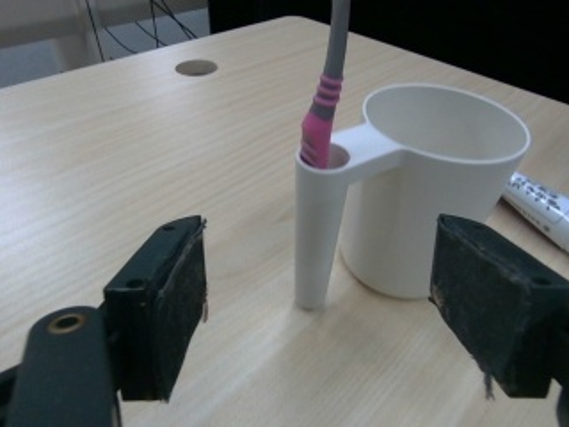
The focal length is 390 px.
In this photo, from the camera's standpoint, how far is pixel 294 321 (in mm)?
204

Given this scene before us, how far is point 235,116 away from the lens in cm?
36.7

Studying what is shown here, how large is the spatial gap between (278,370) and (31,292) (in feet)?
0.463

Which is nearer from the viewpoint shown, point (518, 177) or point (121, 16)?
point (518, 177)

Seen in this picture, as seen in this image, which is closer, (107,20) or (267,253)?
(267,253)

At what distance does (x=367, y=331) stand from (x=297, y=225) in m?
0.076

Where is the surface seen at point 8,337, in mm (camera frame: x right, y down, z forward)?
(-136, 61, 191)

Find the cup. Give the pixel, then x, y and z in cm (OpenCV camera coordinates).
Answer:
[436,189], at (6.3, -1.0, 15.9)

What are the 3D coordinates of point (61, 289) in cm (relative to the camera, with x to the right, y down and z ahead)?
(-12.3, 4.2, 21.3)

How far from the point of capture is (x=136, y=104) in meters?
0.379

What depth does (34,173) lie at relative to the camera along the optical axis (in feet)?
0.952

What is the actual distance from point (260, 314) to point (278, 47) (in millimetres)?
413

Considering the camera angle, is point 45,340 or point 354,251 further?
point 354,251

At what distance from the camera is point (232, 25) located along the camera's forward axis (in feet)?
4.730

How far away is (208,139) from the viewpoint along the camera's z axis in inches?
13.18

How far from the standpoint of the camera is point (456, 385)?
0.183 meters

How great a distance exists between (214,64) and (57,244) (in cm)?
30.3

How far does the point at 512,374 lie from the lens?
0.230 ft
